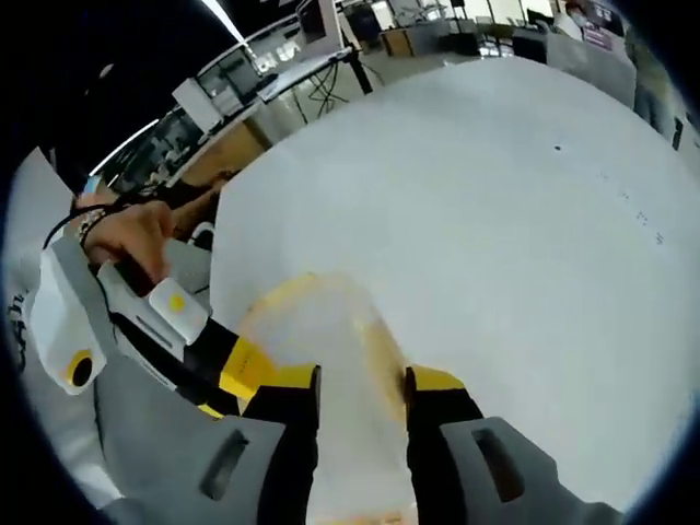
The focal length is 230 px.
### Estimate how far from the lens the blurred container at (328, 361) is. [cm] Digits only.
20.6

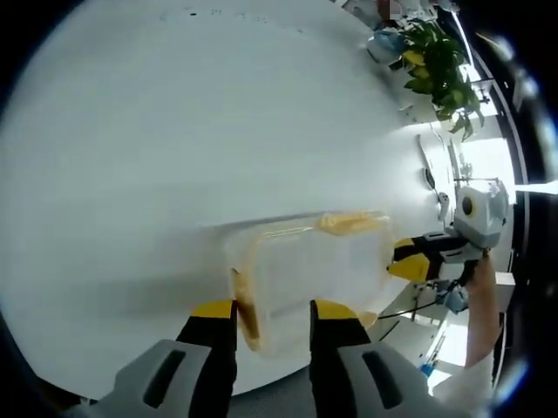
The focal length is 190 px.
### Estimate how far from the lens the white table at (174, 131) is. [cm] Digits only.
14.8

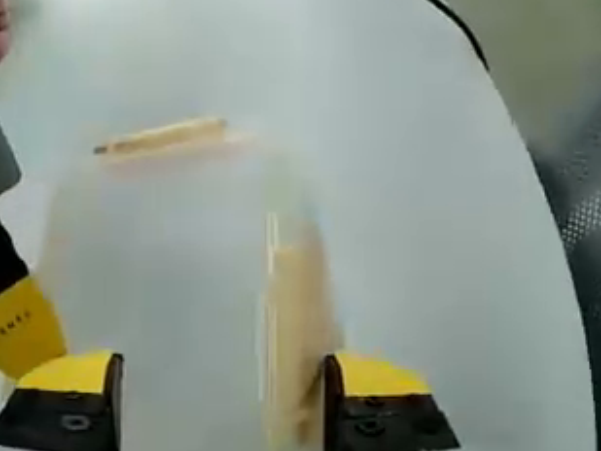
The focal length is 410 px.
### Estimate how far from the lens the broad white desk at (255, 55) is. [cm] Digits only.
27.8

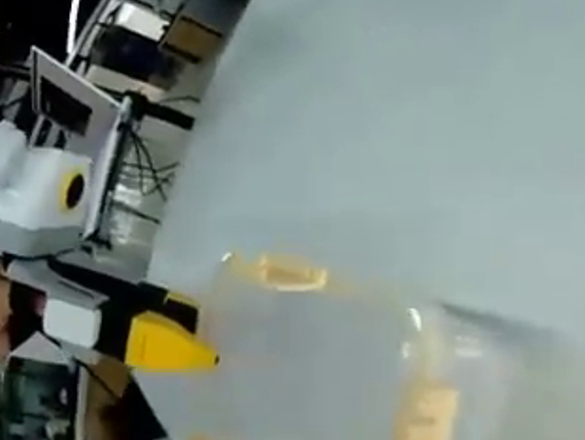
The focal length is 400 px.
### Estimate how far from the lens the point at (91, 91) is. [cm] Digits only.
70.0

